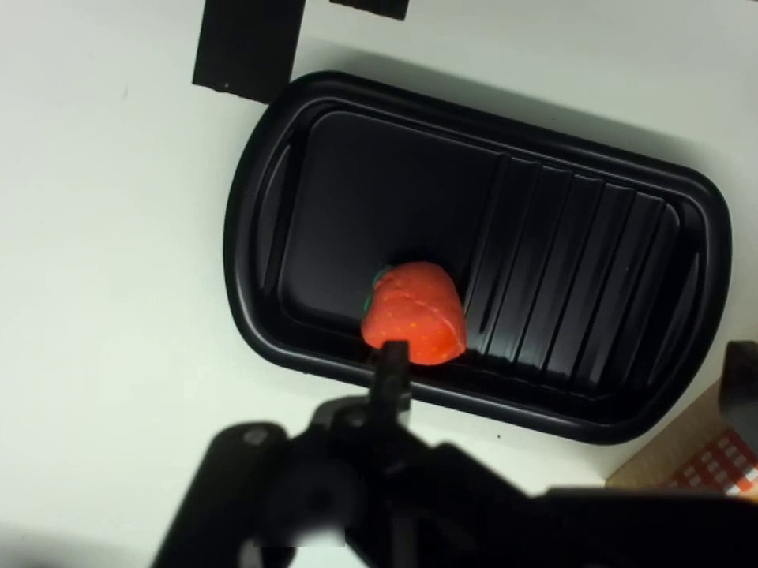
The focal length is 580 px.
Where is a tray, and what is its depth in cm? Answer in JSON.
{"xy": [386, 181], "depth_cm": 31.3}
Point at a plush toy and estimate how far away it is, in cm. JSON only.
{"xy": [418, 311], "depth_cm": 27.9}
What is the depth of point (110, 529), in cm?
37.0
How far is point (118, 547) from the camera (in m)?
0.373
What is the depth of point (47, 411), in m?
0.351
